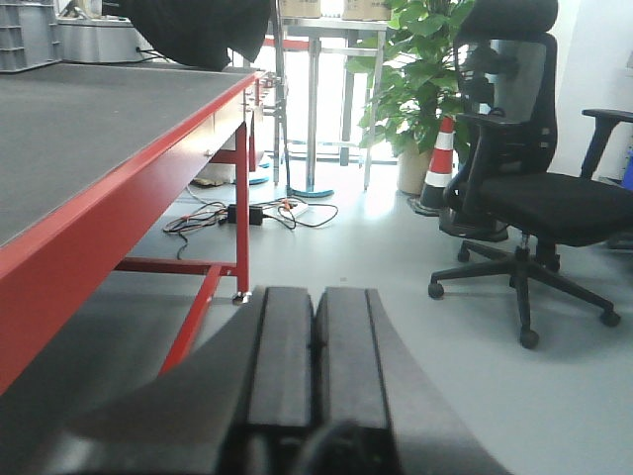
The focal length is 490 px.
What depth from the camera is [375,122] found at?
8.954 feet

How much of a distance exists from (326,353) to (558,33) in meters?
2.499

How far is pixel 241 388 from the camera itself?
0.080m

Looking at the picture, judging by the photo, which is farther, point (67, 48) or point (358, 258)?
point (358, 258)

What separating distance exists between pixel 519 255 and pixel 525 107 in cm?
58.0

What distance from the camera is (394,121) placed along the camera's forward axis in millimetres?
2765

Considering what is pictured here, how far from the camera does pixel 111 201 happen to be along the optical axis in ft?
1.836

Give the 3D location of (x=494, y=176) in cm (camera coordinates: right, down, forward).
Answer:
(72.1, -14.5, 187.1)

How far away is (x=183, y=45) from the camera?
1.778 m

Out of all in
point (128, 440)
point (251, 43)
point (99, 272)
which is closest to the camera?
point (128, 440)

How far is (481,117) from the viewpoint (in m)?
1.628

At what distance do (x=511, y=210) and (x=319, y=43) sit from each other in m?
1.495

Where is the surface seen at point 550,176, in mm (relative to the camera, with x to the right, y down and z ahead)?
(902, -139, 1807)

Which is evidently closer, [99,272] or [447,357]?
[99,272]

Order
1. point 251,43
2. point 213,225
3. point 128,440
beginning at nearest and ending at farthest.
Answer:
point 128,440
point 251,43
point 213,225

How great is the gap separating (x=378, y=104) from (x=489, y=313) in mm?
1378

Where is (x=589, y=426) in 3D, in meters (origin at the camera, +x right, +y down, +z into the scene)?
(0.732, 0.544, 1.260)

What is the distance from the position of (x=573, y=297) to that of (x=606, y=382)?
519 millimetres

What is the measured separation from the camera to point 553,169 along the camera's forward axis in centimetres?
228.1

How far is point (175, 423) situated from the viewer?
0.068 metres

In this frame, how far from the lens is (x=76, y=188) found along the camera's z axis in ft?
1.779

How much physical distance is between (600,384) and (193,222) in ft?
5.789
